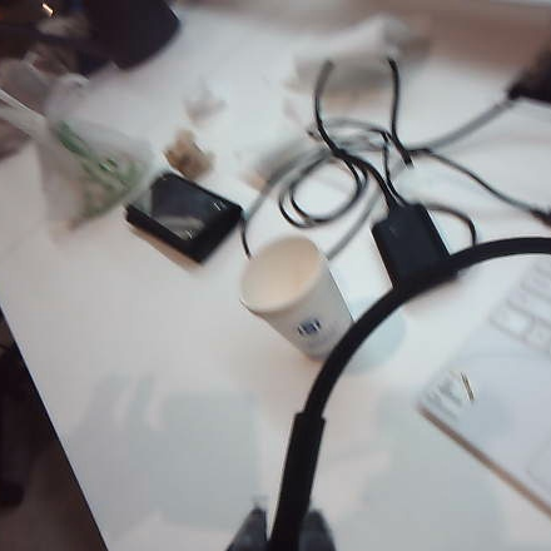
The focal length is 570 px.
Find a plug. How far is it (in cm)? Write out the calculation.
Position in the image: (408, 241)
Edges: (381, 253), (434, 225)
Apparent size = sqrt((434 - 381)**2 + (253 - 225)**2) = 60 px
Physical size ~ 5.3 cm
Depth = focal length * physical size / apparent size = 570 * 5.3 / 60 = 50.4 cm
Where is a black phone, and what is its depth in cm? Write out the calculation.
Position in the image: (177, 212)
Edges: (166, 242), (198, 185)
Apparent size = sqrt((198 - 166)**2 + (242 - 185)**2) = 65 px
Physical size ~ 8.3 cm
Depth = focal length * physical size / apparent size = 570 * 8.3 / 65 = 72.8 cm
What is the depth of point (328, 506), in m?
0.412
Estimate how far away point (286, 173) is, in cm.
67.8
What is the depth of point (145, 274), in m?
0.675
